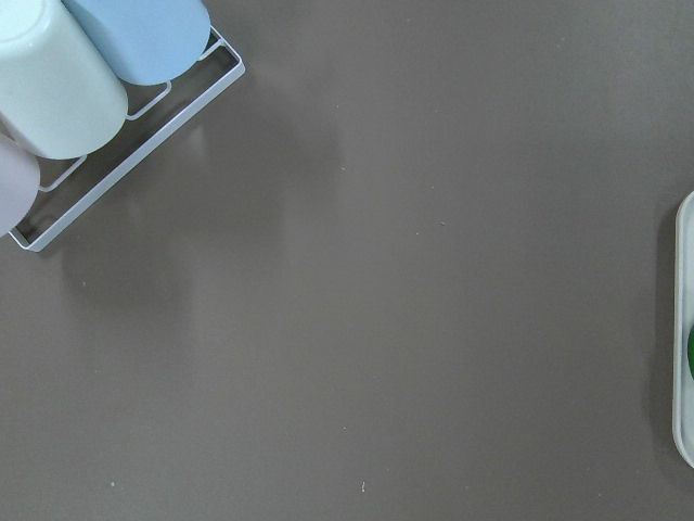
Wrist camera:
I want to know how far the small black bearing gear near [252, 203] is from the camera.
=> The camera can't see the small black bearing gear from here.
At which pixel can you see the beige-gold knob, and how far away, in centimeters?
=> No beige-gold knob in view, so I can't say.
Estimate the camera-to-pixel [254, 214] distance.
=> Depth: 40.1cm.
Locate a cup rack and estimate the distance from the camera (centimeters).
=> [143, 152], 40.4cm
